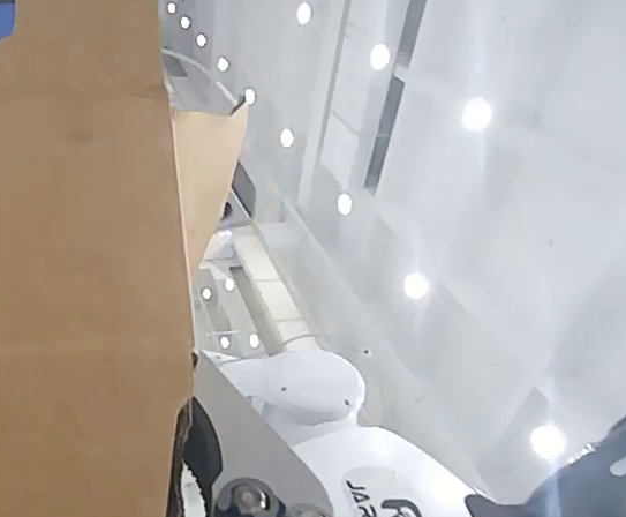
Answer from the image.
viewer distance to pixel (371, 100) = 6.4 m
more distant of pixel (399, 377) / pixel (142, 431) = pixel (399, 377)
pixel (535, 160) depth value = 5.2 m
pixel (612, 133) depth value = 4.8 m
estimated 3D distance, pixel (44, 365) to pixel (371, 100) = 6.6 m
straight-line distance pixel (142, 431) to pixel (612, 133) = 5.3 m
